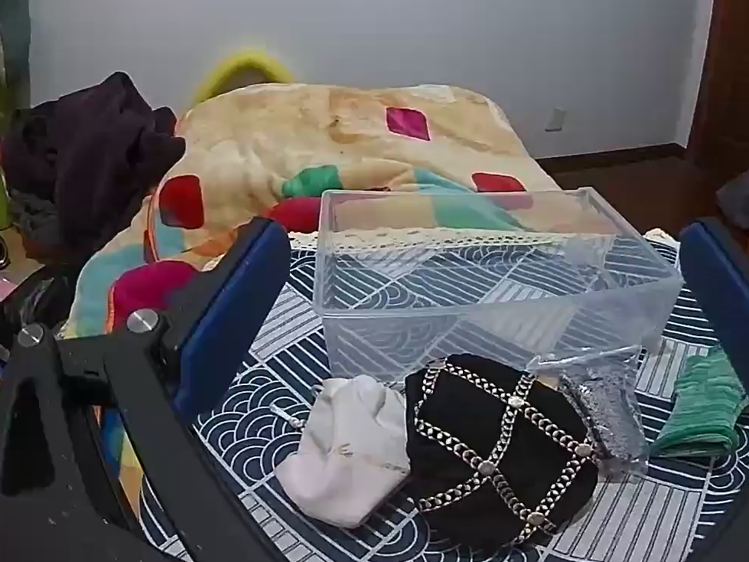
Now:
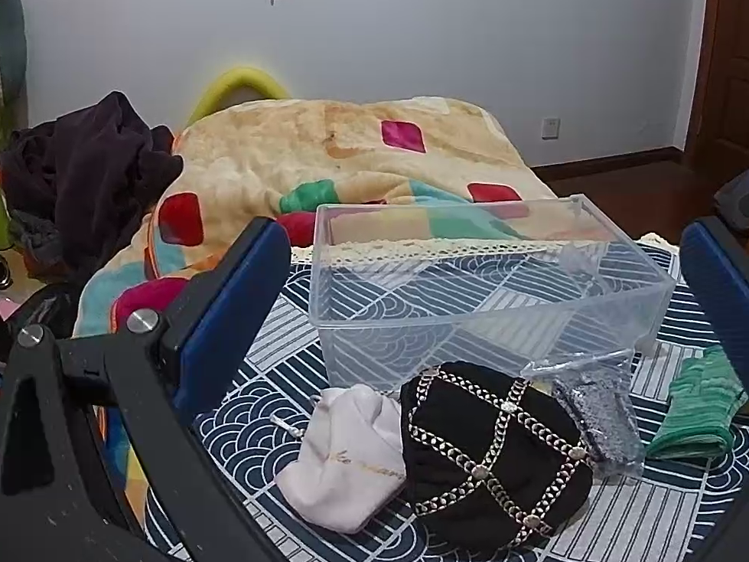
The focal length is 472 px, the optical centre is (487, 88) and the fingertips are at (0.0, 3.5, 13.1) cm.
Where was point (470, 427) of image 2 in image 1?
[477, 422]
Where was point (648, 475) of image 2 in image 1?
[652, 473]
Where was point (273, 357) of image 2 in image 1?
[274, 344]
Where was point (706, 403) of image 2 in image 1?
[712, 402]
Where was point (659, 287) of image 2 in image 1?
[666, 283]
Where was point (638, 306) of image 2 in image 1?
[644, 302]
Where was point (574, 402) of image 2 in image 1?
[581, 397]
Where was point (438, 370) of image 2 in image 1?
[445, 363]
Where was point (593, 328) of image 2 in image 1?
[598, 322]
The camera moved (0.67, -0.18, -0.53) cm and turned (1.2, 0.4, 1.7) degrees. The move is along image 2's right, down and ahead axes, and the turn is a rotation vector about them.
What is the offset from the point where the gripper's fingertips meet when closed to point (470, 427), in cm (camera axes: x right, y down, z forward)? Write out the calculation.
In image 1: (477, 422)
Lens distortion: too large to triangulate
Depth by eye ~ 19.0 cm
Right of the camera ~ -0.8 cm
Down from the camera ~ 16.8 cm
Offset = (right, down, depth) - fingertips = (-0.8, 16.8, 19.0) - (0.0, 3.5, 13.1) = (-0.8, 13.3, 5.9) cm
Between the fingers? no
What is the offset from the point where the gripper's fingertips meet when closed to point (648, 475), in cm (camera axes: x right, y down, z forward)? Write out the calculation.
In image 1: (652, 473)
Lens distortion: too large to triangulate
Depth by eye ~ 20.4 cm
Right of the camera ~ 9.9 cm
Down from the camera ~ 23.8 cm
Offset = (right, down, depth) - fingertips = (9.9, 23.8, 20.4) - (0.0, 3.5, 13.1) = (9.9, 20.3, 7.3) cm
Between the fingers? no
